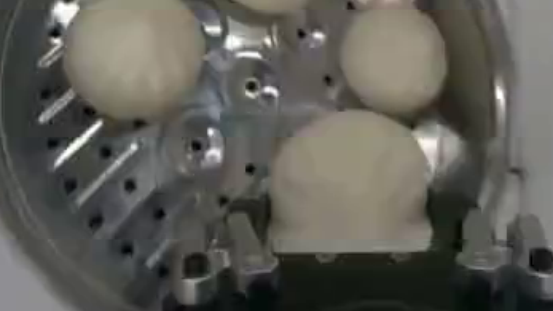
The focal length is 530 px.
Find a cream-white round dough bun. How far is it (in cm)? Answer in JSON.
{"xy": [136, 39], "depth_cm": 27.1}
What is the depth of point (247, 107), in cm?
33.3
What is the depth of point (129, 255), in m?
0.29
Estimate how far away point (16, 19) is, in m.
0.28
